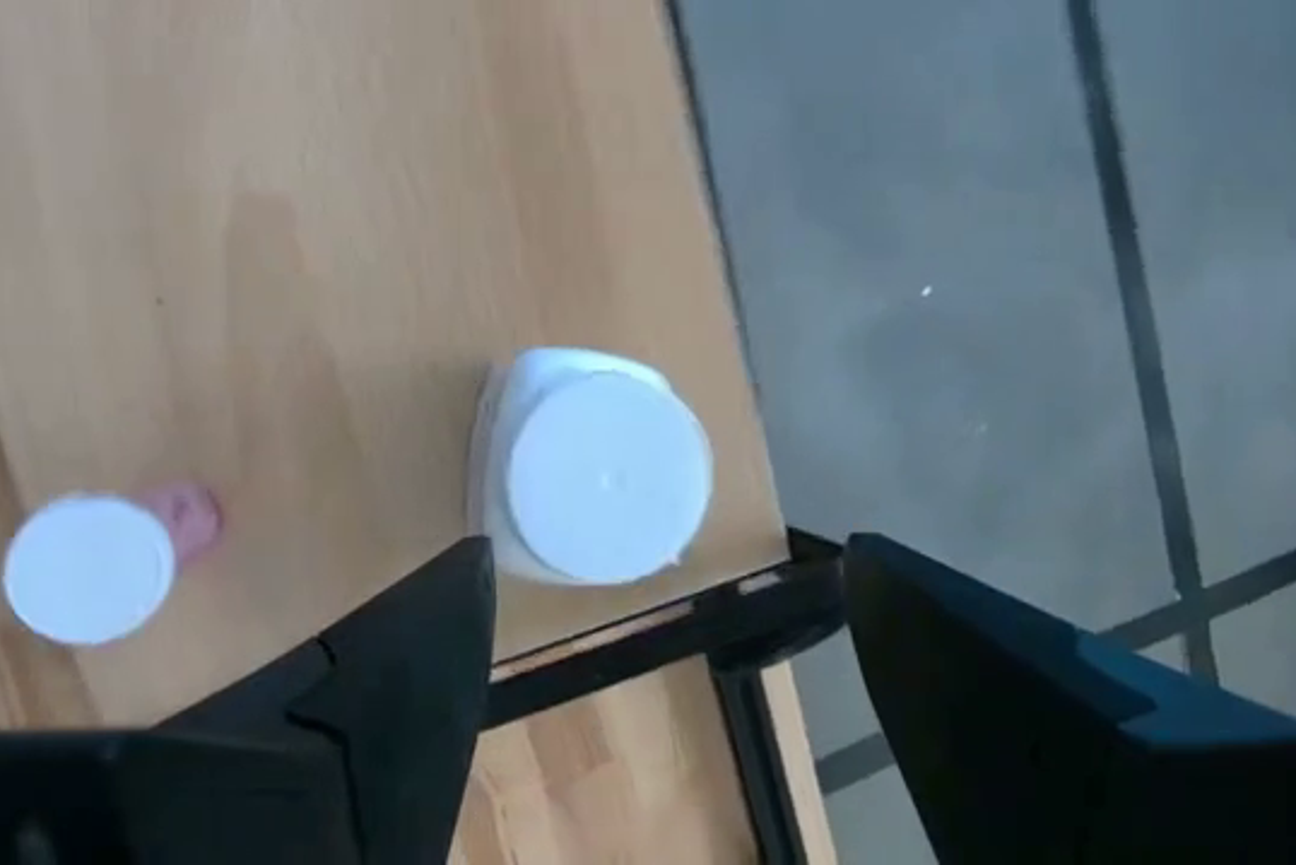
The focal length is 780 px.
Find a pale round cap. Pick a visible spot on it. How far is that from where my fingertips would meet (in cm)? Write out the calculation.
Where the fingertips would meet: at (685, 567), depth ~ 10.9 cm
Pale round cap: at (92, 552), depth ~ 14.0 cm
Forward = object depth - fingertip depth = 14.0 - 10.9 = 3.1 cm
Right of the fingertips ~ -10.4 cm
Down from the fingertips ~ 0.3 cm
Total distance = sqrt(forward**2 + right**2 + down**2) = sqrt(3.1**2 + (-10.4)**2 + 0.3**2) = 10.9 cm
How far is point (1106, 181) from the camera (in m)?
1.550
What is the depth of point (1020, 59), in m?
1.471
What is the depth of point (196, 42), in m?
0.195
